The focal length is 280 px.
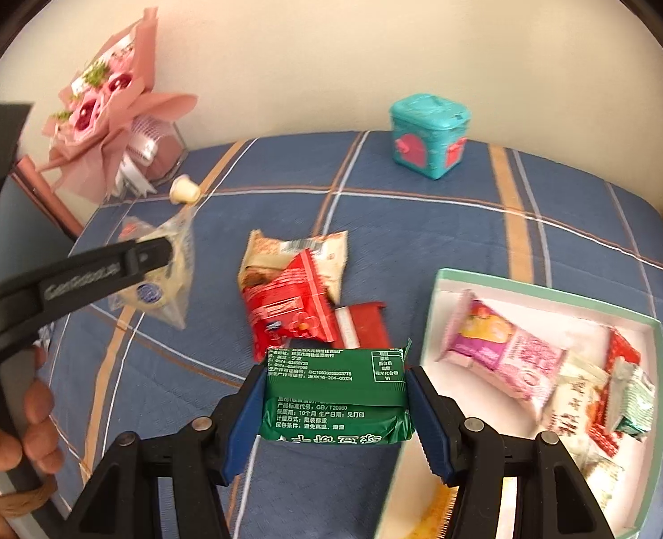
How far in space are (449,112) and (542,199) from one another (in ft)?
0.516

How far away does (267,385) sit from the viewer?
0.353 ft

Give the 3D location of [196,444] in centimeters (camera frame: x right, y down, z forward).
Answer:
(-4.0, 4.9, 6.0)

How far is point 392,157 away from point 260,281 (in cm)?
24.1

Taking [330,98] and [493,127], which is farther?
[330,98]

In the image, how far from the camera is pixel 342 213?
0.294 meters

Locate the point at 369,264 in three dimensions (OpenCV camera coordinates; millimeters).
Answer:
(35, -5, 252)

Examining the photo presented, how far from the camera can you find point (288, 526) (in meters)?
0.138

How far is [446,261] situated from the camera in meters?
0.240

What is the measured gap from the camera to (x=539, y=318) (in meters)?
0.191

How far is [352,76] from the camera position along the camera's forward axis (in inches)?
14.01

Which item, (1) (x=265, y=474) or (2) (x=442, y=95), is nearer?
(1) (x=265, y=474)

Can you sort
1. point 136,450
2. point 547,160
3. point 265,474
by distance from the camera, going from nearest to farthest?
point 136,450, point 265,474, point 547,160

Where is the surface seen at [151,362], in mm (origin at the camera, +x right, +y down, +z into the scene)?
(-194, 95, 237)

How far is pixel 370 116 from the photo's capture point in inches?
15.90

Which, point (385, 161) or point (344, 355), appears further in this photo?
point (385, 161)

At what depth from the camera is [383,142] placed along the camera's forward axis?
14.47 inches

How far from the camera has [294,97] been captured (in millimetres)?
405

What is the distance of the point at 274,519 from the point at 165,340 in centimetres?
20.8

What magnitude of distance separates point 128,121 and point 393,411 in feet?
1.420

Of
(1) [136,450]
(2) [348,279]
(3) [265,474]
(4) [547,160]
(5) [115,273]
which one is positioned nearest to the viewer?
(1) [136,450]

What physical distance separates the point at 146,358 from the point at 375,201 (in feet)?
1.007

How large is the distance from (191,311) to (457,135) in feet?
1.157
